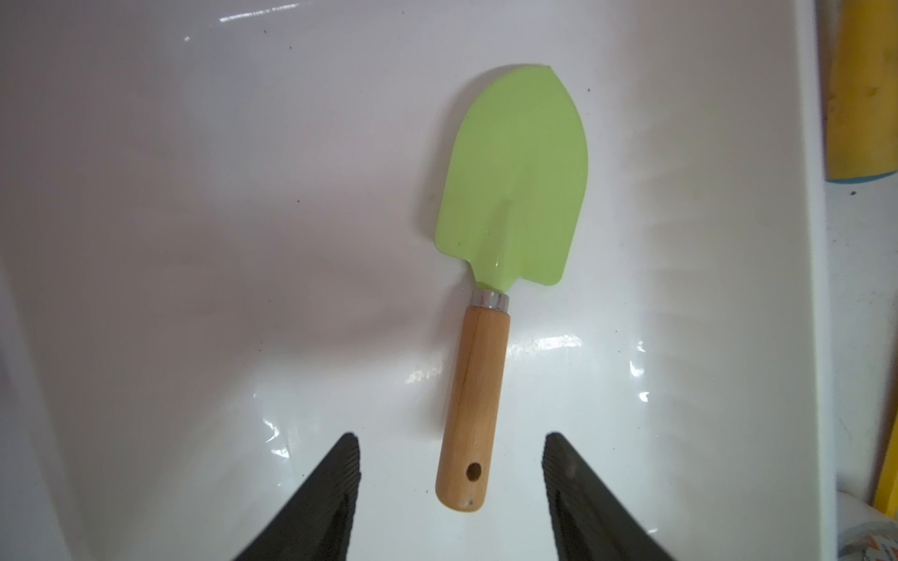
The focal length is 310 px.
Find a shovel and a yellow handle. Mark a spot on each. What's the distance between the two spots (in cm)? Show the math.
Shovel: at (516, 180), depth: about 14.5 cm
Yellow handle: at (463, 472), depth: about 13.5 cm
Offset across the image: about 12.4 cm
Depth offset = 14.5 - 13.5 = 1.0 cm
Distance = sqrt(offset across the image^2 + depth offset^2) = sqrt(12.4^2 + 1.0^2) = 12.4 cm
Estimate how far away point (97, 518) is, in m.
0.093
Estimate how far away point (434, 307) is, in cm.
15.7
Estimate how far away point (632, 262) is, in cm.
16.0
